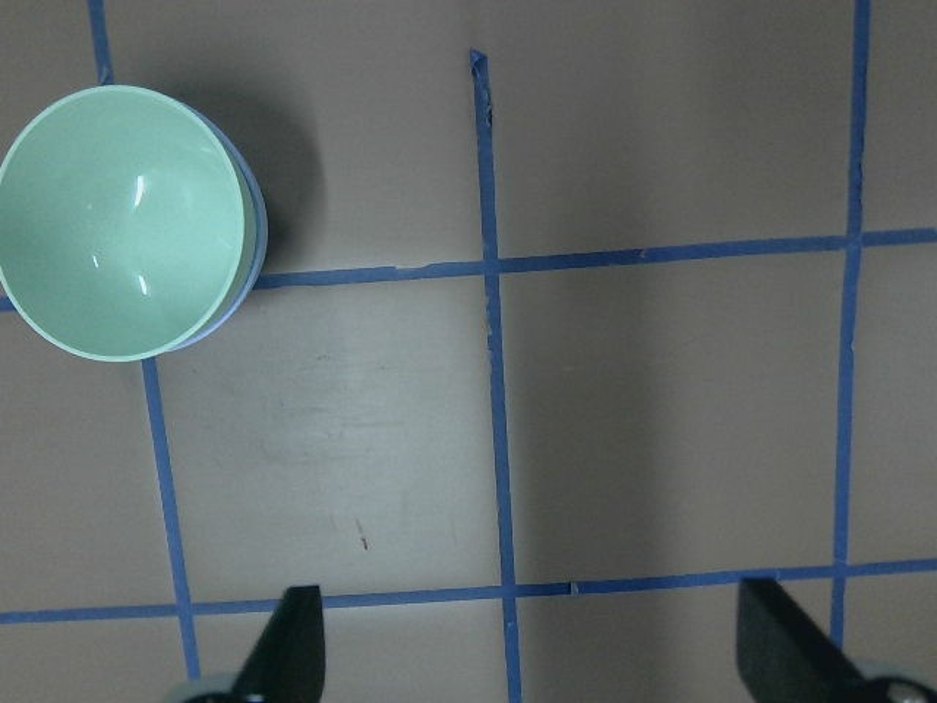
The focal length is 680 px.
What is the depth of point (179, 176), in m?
0.432
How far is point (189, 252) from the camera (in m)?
0.442
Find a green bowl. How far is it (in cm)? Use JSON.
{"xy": [128, 208], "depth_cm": 43.5}
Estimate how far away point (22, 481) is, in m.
0.482
